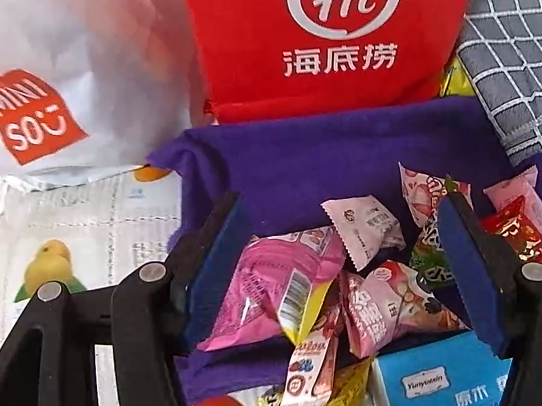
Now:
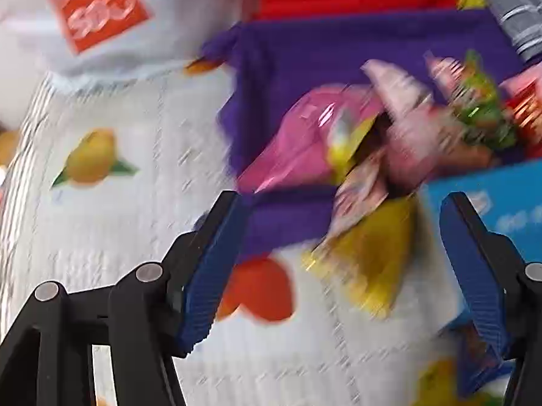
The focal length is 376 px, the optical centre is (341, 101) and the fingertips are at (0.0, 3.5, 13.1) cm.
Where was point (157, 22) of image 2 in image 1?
[94, 139]
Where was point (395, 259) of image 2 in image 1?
out of view
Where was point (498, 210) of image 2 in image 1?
[454, 388]
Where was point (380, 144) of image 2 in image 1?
[337, 304]
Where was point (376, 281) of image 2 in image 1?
out of view
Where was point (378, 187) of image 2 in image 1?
[330, 364]
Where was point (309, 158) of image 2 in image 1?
[260, 323]
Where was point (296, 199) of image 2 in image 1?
[249, 357]
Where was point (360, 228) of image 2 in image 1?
out of view
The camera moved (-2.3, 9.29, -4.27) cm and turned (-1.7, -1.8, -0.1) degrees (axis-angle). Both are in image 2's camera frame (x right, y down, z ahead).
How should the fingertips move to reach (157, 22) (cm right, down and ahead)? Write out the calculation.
Match in image 1: (94, 139)
Lens distortion: too large to triangulate
Depth by eye ≈ 30.1 cm
Right of the camera ≈ -16.5 cm
Down from the camera ≈ -7.1 cm
Offset = (right, down, depth) - fingertips = (-16.5, -7.1, 30.1) - (0.0, 3.5, 13.1) = (-16.5, -10.6, 17.0) cm
Between the fingers? no
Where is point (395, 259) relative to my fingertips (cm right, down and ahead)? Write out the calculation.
Match in image 1: out of view, so can't triangulate
Depth by eye ≈ 20.3 cm
Right of the camera ≈ 3.1 cm
Down from the camera ≈ 9.2 cm
Offset = (right, down, depth) - fingertips = (3.1, 9.2, 20.3) - (0.0, 3.5, 13.1) = (3.1, 5.7, 7.2) cm
Between the fingers? no
